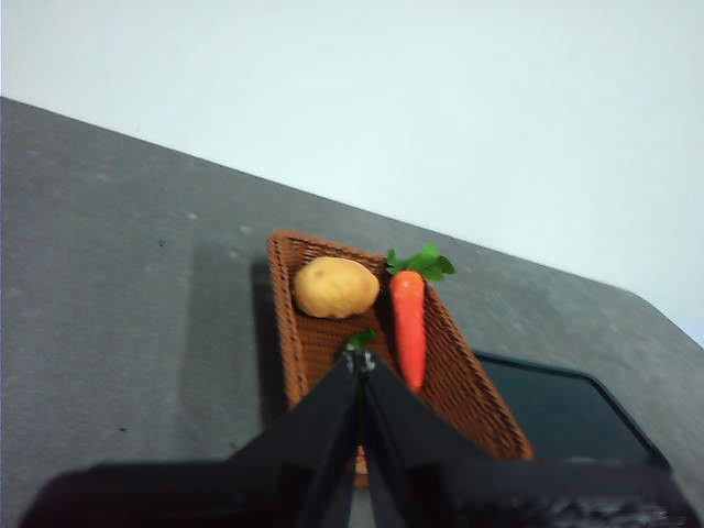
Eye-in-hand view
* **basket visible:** 1
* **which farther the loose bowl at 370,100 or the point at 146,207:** not in the image
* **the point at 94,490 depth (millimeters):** 53
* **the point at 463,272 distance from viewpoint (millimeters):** 827
